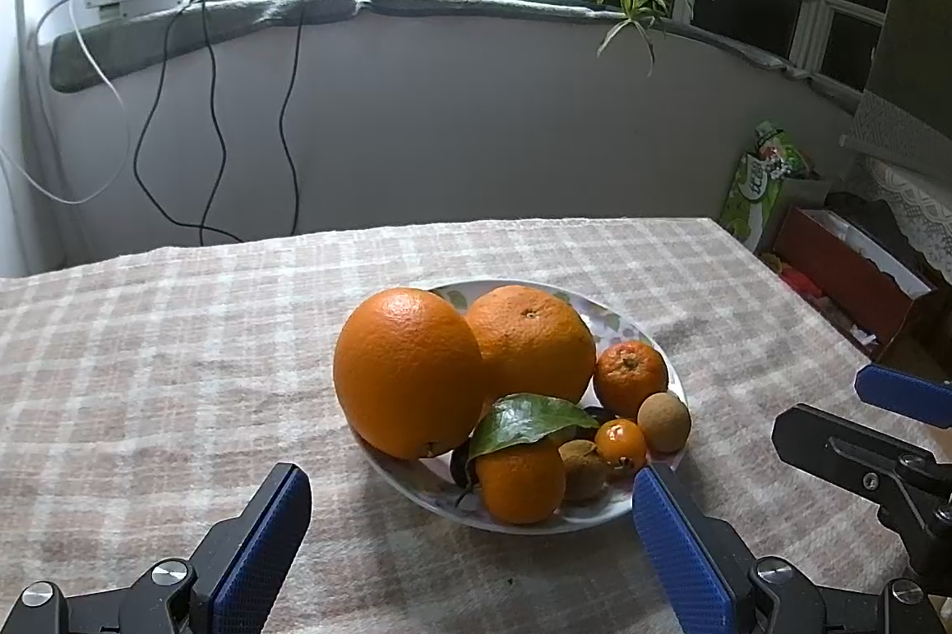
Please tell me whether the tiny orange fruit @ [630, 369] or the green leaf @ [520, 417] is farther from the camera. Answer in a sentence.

The tiny orange fruit is the more distant one.

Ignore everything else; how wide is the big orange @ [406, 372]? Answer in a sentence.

It's about 61 mm across.

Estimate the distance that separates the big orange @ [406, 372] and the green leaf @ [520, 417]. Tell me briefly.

Best guess: 47 mm.

